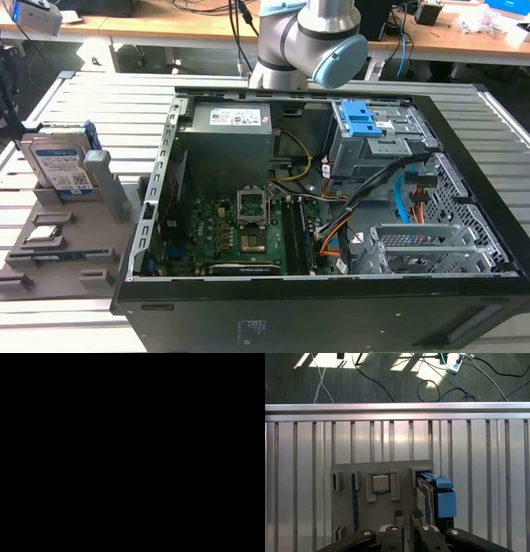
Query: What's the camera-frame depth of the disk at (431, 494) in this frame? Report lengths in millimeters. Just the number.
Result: 187
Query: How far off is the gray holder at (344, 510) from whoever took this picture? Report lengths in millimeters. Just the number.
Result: 326
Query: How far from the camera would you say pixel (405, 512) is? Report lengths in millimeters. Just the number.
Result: 324
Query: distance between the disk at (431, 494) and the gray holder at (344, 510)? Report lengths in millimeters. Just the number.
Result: 211
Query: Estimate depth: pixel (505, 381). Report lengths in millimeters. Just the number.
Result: 1202
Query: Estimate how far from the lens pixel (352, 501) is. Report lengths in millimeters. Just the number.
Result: 300
